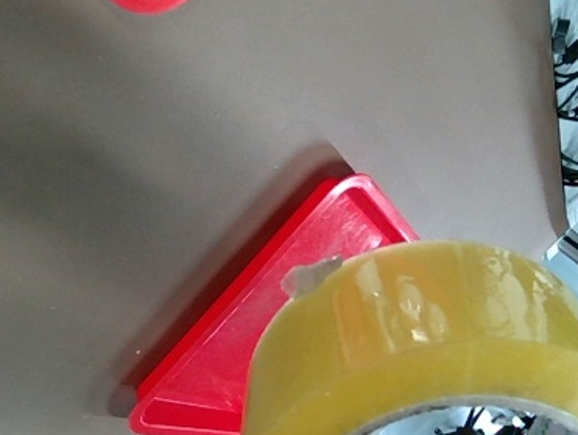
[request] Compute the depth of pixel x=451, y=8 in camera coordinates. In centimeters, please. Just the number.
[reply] 55.6
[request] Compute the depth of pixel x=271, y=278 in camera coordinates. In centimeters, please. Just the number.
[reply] 60.4
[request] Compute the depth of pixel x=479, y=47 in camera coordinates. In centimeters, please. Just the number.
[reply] 61.4
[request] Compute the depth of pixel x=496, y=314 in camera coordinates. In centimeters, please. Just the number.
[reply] 13.1
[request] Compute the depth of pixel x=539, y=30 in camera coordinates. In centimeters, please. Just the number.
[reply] 66.1
